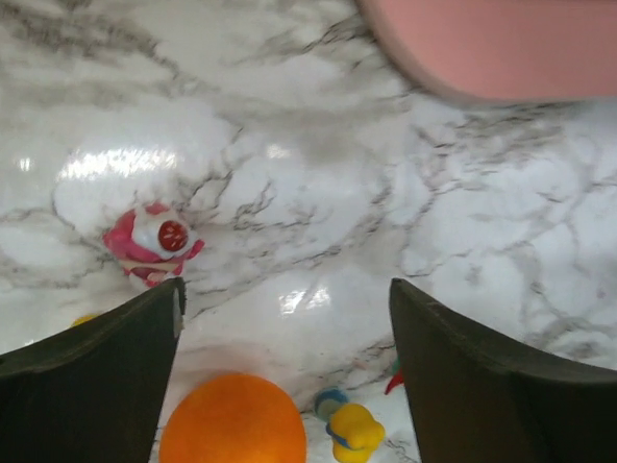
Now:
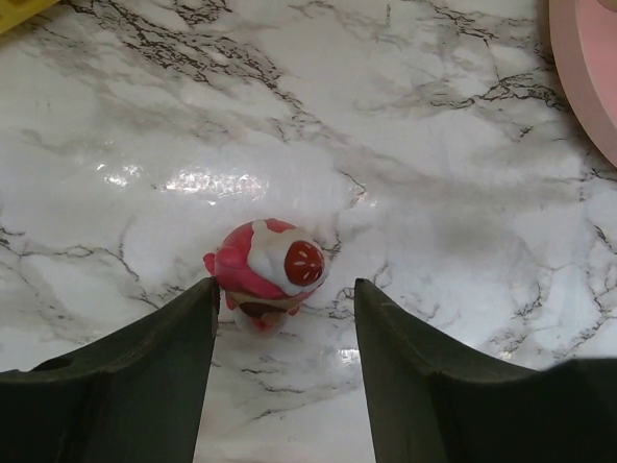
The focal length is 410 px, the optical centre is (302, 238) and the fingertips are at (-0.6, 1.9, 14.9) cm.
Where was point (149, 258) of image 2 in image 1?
[80, 209]
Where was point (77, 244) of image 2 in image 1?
[14, 208]
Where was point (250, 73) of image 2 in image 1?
[130, 46]
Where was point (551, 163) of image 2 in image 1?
[379, 86]
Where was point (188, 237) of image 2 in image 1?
[108, 187]
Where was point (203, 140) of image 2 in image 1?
[102, 107]
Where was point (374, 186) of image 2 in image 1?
[248, 123]
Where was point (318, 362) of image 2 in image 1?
[233, 265]
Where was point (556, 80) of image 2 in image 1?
[369, 21]
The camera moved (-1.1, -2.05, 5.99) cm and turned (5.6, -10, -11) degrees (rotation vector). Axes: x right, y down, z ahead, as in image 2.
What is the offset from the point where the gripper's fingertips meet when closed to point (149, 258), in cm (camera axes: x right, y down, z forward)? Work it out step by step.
Match in image 1: (80, 209)
Lens distortion: small
With the camera's turn undone = (80, 209) rotated by (-5.6, 10, 11) degrees = (171, 218)
Disparity in y = 218 − 258 = -40 px
Pixels from centre = 218 − 238 = -20 px
Depth = (focal length × move down − pixels from centre × move ahead) ÷ disparity = (410 × (-2.05) − (-20) × 5.99) ÷ (-40) = (-840.5 − (-119.8)) ÷ (-40) = -720.7 ÷ (-40) = 18.0 cm
Right of the camera = (x − centre x) × depth ÷ focal length = (149 − 302) × 18.0 ÷ 410 = -6.7 cm
Down from the camera = (y − centre y) × depth ÷ focal length = (258 − 238) × 18.0 ÷ 410 = 0.9 cm
From the fingertips = (right, down, depth) − fingertips = (-6.7, 0.9, 18.0) − (-0.6, 1.9, 14.9) = (-6.1, -1.0, 3.1) cm
Between the fingers? no
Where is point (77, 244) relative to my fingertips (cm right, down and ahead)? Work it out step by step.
Match in image 1: (14, 208)
Lens distortion: small
With the camera's turn undone = (14, 208) rotated by (-5.6, 10, 11) degrees = (117, 207)
Disparity in x = 117 − 77 = 40 px
Pixels from centre = 117 − 302 = -185 px
Depth = (focal length × move right − pixels from centre × move ahead) ÷ disparity = (410 × (-1.1) − (-185) × 5.99) ÷ 40 = (-451 − (-1108.15)) ÷ 40 = 657.15 ÷ 40 = 16.4 cm
Right of the camera ≈ -9.1 cm
Down from the camera ≈ 0.2 cm
From the fingertips = (right, down, depth) − fingertips = (-9.1, 0.2, 16.4) − (-0.6, 1.9, 14.9) = (-8.5, -1.7, 1.5) cm
Between the fingers? no
